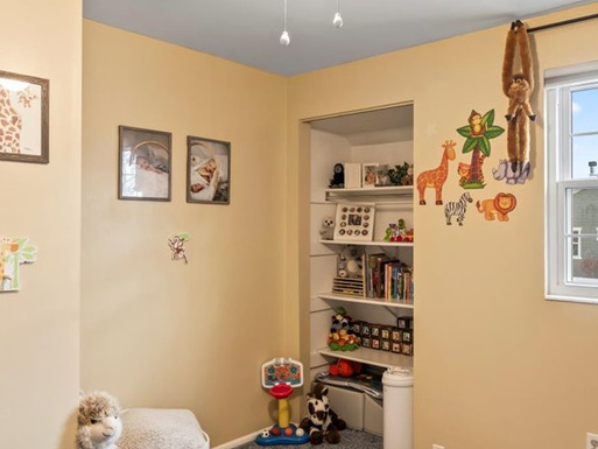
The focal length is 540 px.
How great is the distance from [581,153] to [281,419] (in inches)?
95.1

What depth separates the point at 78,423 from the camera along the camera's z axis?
2.18 meters

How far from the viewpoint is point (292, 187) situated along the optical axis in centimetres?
377

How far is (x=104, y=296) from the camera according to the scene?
2911 mm

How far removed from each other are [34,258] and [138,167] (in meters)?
1.11

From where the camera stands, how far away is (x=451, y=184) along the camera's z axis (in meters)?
2.87

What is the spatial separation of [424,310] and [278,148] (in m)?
1.52

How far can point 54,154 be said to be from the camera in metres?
2.09

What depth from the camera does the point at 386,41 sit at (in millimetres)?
2984

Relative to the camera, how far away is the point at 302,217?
3760 millimetres

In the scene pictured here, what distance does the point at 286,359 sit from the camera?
3.58m

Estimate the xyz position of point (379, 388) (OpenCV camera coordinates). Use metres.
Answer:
(0.55, 1.10, 3.57)

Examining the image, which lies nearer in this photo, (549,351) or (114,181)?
(549,351)

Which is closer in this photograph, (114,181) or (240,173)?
(114,181)

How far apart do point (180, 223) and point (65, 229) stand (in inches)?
44.5

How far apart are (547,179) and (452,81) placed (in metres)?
0.76

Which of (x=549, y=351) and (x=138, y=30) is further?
(x=138, y=30)

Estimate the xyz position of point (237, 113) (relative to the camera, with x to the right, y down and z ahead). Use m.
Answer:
(-0.37, -0.70, 3.50)

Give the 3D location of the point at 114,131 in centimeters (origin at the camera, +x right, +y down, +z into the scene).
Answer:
(-94, -49, 297)

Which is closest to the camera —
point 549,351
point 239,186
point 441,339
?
point 549,351

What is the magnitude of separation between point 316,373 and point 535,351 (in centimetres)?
174

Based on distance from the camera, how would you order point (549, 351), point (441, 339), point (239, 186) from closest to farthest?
point (549, 351) < point (441, 339) < point (239, 186)

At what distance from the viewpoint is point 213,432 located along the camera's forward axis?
333 cm
